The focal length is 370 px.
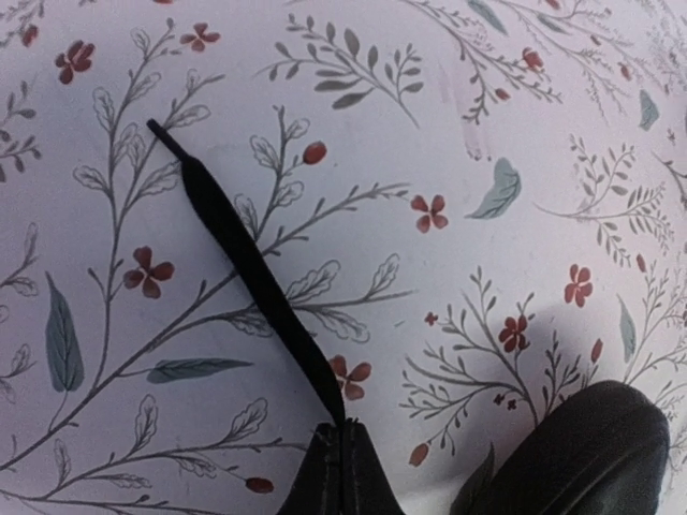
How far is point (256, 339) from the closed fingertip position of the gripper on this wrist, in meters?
0.036

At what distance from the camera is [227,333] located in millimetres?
93

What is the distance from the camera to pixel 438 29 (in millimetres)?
115

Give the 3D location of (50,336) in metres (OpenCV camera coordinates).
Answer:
(-0.085, 0.025, 0.082)

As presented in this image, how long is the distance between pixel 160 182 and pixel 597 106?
178 mm

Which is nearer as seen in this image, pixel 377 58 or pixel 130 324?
pixel 130 324

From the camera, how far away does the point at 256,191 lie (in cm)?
9.8

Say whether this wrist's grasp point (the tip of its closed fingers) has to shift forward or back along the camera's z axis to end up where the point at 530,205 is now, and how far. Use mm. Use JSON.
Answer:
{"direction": "forward", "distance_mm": 22}

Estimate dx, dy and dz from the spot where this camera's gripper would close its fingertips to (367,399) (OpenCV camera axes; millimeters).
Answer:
(8, -10, 5)

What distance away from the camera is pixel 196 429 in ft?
0.292

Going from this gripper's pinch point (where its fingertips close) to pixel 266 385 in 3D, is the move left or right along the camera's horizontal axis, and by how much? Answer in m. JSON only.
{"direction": "left", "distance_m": 0.020}

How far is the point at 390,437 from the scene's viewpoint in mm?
99

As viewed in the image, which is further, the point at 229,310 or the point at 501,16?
the point at 501,16

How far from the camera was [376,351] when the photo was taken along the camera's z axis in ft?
0.330

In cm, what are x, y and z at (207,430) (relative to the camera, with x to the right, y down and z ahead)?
(-3.7, 5.0, 9.0)

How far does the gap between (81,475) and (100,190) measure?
8.9 centimetres

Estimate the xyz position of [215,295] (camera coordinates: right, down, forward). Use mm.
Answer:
(-33, 12, 94)

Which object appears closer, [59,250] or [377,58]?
[59,250]

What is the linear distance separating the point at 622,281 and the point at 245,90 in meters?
0.162

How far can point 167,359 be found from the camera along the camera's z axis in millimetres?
89

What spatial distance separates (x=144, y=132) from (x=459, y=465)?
0.471 ft

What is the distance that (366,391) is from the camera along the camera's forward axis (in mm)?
99

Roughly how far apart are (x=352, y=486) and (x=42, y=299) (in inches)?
3.86

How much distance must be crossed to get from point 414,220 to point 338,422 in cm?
6.3

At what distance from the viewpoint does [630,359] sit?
122 millimetres
